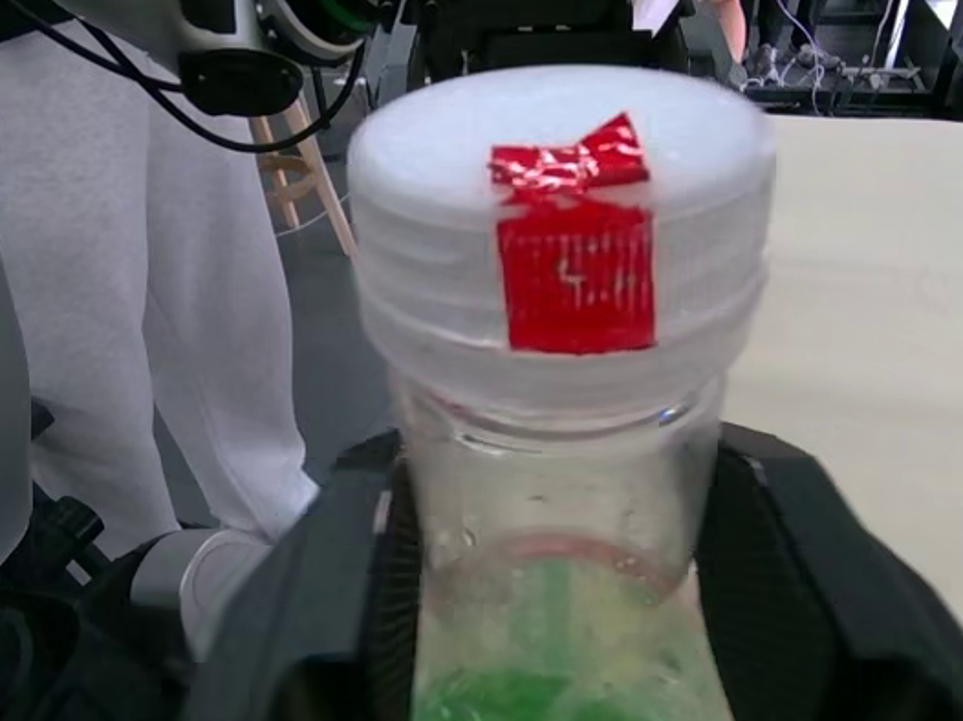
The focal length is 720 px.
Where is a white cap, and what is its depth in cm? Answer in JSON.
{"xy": [429, 205], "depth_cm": 5.8}
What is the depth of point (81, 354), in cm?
64.3
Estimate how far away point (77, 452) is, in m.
0.686
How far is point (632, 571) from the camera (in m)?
0.083
